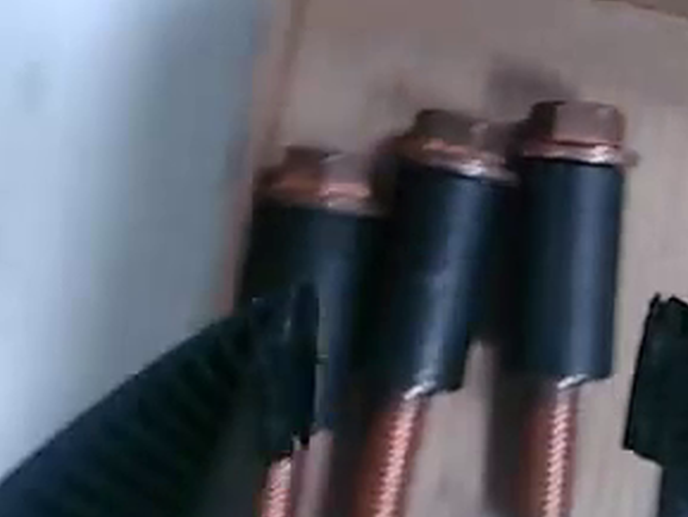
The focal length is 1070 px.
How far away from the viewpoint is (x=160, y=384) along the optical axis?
0.113m

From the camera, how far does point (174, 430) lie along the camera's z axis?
0.350ft

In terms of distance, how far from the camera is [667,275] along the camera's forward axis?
0.583ft

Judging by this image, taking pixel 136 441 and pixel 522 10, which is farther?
pixel 522 10

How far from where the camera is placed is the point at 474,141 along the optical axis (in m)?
0.167

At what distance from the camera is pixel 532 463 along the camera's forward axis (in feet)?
0.572

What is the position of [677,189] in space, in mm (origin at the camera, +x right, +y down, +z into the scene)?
(56, -11, 177)

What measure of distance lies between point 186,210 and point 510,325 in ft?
0.182

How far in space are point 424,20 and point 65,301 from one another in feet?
0.240

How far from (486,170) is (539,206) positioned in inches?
0.45

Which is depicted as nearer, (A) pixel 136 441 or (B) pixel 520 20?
(A) pixel 136 441

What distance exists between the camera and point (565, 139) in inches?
6.63

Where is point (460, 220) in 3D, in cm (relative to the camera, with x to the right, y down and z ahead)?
(1.8, -0.6, 16.5)

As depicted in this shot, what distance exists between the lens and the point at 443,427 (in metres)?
0.176

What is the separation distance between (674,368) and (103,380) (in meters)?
0.094

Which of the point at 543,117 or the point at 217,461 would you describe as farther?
the point at 543,117

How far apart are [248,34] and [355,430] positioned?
66mm

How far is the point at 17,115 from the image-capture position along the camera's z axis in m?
0.171

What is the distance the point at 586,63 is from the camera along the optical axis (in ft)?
0.577

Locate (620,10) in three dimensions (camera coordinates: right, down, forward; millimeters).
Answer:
(47, -42, 176)
